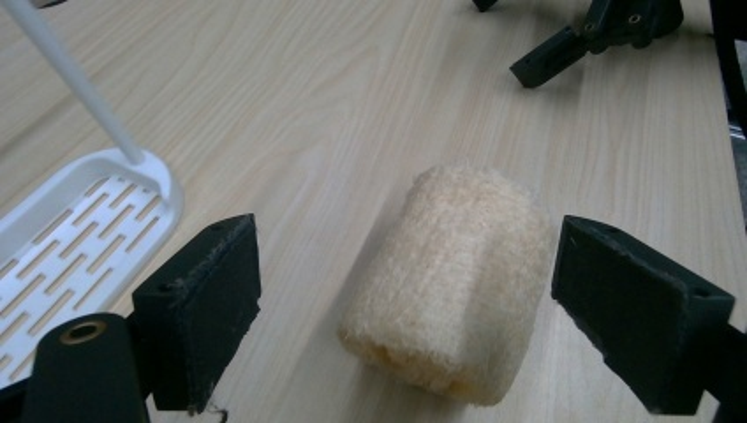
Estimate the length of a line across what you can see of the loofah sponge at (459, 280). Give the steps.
Actual size ≈ 5.8 cm
Edge pixels: (383, 242), (534, 318)
Size in pixels = √((534 − 383)² + (318 − 242)²) = 169 px
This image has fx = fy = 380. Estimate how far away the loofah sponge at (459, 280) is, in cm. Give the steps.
Distance from the camera = focal length × actual size ÷ size in pixels = 380 × 5.8 ÷ 169 = 13.0 cm
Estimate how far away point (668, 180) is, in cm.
21.8
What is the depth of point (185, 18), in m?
0.296
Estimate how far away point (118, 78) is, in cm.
25.7
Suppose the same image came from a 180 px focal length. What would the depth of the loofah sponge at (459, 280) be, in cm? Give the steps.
Distance from the camera = focal length × actual size ÷ size in pixels = 180 × 5.8 ÷ 169 = 6.2 cm
